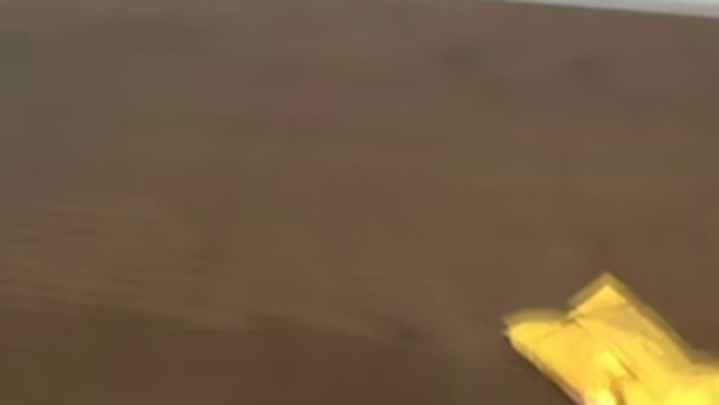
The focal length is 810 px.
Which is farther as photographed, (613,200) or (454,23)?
(454,23)

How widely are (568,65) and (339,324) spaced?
27.1cm

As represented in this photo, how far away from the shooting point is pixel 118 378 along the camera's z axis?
1.171 ft

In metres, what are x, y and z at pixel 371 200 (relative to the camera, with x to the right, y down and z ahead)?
(0.008, -0.001, 0.439)

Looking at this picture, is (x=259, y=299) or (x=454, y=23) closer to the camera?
(x=259, y=299)

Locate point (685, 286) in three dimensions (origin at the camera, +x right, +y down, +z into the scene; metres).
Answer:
(0.160, 0.041, 0.375)

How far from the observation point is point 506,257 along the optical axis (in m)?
0.399

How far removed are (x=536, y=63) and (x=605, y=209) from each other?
0.155 m

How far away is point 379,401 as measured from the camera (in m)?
0.337

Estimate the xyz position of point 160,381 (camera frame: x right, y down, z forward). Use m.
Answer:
(-0.081, 0.075, 0.354)

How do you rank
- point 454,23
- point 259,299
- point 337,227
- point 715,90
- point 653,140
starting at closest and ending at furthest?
point 259,299 → point 337,227 → point 653,140 → point 715,90 → point 454,23

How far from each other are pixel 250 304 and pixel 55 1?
0.349 m

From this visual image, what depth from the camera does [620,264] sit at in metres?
0.390

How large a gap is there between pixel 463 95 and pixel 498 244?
0.459 feet

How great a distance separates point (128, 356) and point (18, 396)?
4.3 centimetres

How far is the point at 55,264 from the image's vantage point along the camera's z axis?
0.414 meters

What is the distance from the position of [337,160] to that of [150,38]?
0.190 metres

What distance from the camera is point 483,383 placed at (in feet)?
1.113

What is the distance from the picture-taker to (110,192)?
45.5 cm

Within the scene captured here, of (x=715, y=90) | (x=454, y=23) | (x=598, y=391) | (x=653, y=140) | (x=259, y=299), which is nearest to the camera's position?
(x=598, y=391)

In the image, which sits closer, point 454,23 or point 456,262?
point 456,262

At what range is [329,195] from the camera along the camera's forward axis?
0.444 metres

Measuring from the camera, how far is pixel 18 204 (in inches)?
17.68
